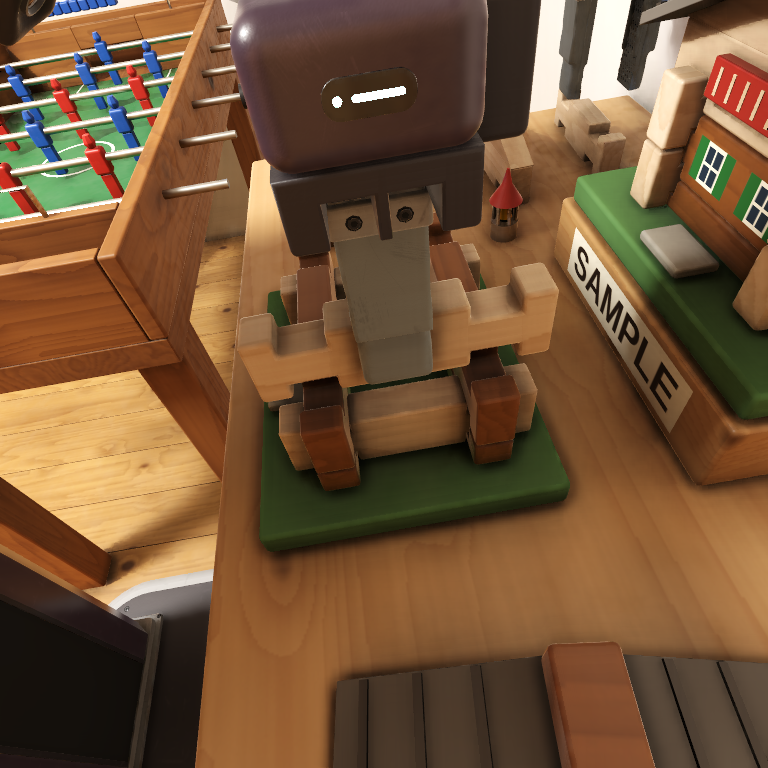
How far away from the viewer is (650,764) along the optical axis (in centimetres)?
14.4

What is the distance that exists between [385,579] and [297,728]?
71 millimetres

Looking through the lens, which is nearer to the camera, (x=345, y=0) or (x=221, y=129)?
(x=345, y=0)

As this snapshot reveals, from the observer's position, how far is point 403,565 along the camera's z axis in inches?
9.79

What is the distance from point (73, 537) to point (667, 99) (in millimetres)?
1189

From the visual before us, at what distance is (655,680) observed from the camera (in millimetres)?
178

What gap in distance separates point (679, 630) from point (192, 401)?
614 millimetres

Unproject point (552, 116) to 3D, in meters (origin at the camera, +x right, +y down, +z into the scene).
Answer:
(0.187, -0.298, 0.551)

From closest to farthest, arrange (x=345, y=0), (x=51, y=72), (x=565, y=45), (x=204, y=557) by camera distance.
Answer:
(x=345, y=0) → (x=565, y=45) → (x=204, y=557) → (x=51, y=72)

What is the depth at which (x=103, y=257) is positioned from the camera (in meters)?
0.482

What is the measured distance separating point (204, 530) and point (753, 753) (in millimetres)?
1148

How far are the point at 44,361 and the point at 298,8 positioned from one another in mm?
610

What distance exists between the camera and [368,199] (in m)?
0.140

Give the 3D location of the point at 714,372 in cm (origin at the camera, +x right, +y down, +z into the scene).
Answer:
(15.5, -0.5, 23.3)

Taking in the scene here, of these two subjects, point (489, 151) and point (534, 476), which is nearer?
point (534, 476)

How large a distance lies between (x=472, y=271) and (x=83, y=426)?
1.435 metres

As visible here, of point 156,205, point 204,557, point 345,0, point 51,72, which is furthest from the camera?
point 51,72

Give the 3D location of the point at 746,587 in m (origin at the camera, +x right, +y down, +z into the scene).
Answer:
(0.164, 0.092, 0.224)

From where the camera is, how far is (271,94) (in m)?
0.095

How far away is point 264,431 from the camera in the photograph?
291 millimetres

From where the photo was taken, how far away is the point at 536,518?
25.6 centimetres

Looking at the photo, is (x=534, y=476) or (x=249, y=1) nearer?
(x=249, y=1)

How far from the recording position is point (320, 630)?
0.766ft
